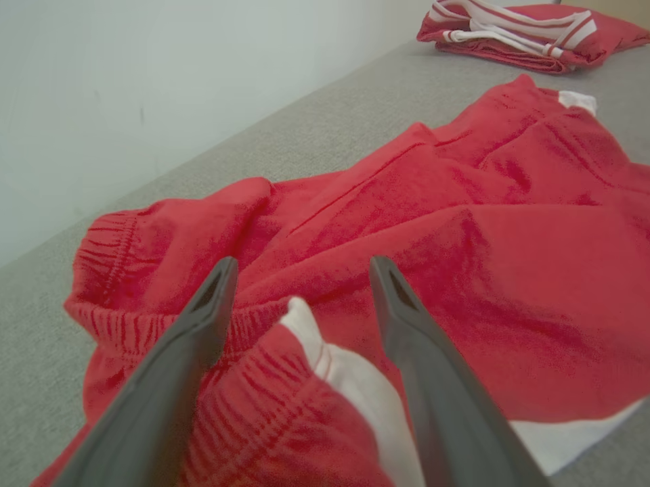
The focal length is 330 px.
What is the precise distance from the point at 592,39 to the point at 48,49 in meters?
0.491

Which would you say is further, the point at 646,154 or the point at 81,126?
the point at 81,126

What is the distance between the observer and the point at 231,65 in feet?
1.413

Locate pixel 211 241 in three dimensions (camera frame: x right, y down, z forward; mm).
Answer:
(-54, -1, 155)

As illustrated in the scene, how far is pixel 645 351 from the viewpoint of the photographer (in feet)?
0.403

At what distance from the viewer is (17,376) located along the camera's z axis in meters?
0.132

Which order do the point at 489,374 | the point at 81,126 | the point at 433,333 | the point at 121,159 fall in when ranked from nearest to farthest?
the point at 433,333 → the point at 489,374 → the point at 81,126 → the point at 121,159

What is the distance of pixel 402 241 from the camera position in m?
0.137

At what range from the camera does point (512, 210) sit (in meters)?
0.147

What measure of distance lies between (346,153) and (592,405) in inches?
7.52

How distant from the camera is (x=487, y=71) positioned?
0.336 metres

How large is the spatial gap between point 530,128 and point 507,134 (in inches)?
0.46

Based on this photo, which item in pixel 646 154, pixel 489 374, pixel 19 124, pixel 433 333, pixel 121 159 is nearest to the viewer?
pixel 433 333

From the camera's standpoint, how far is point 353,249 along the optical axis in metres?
0.137

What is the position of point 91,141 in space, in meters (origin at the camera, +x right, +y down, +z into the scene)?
(-0.263, -0.116, 0.353)

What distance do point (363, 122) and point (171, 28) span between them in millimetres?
262

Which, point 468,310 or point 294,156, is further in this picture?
point 294,156

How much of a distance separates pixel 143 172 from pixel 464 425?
45.2cm

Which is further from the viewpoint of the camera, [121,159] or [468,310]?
[121,159]

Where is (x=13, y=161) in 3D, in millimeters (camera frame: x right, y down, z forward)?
(-319, -86, 308)

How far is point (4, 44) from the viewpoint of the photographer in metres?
0.266

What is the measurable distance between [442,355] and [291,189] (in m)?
0.150

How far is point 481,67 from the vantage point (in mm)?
345
